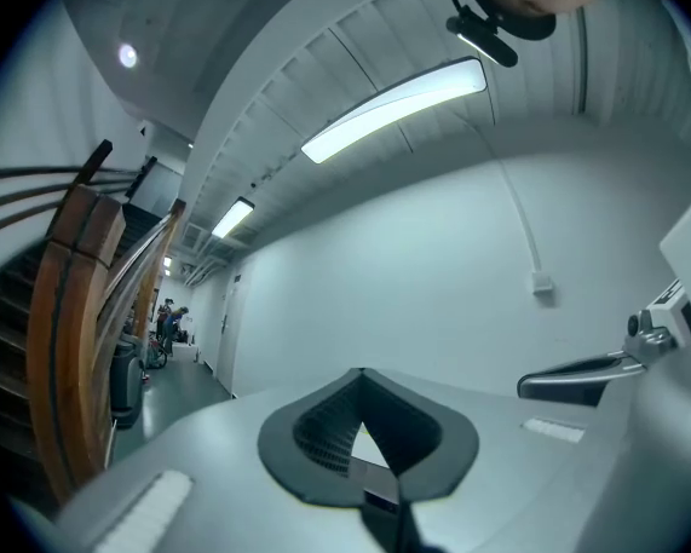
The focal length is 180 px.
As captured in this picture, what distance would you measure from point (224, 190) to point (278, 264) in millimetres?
1275

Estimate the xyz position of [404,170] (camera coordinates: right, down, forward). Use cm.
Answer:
(47.5, -87.9, 132.5)

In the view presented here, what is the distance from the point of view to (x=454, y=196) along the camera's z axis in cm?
98.5

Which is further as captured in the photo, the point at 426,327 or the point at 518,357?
the point at 426,327

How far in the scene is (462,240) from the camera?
2.893 feet

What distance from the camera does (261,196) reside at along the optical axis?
7.072 ft

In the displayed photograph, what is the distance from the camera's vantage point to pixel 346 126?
92.0cm

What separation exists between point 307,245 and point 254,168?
1048 mm

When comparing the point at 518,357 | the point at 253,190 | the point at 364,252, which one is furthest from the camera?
the point at 253,190

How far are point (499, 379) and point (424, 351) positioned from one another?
0.38 metres

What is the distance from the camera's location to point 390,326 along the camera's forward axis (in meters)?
1.02

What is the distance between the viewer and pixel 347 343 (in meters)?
1.17

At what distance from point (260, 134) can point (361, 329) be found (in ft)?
6.06

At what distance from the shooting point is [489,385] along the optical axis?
1.927ft

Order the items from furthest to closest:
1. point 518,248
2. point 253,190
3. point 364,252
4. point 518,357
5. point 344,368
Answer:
point 253,190 > point 364,252 > point 344,368 > point 518,248 > point 518,357

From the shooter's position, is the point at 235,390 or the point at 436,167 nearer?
the point at 436,167

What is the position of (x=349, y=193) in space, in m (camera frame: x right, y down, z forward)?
(0.028, -0.823, 1.704)

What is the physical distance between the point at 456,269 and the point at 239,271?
340.0cm

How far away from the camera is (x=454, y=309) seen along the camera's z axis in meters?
0.81

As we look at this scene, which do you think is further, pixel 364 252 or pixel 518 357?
pixel 364 252

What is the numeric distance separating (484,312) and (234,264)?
4.08m

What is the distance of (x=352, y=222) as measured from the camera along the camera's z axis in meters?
1.52

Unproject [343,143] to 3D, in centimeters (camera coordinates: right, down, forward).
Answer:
(-2.8, -86.7, 103.8)
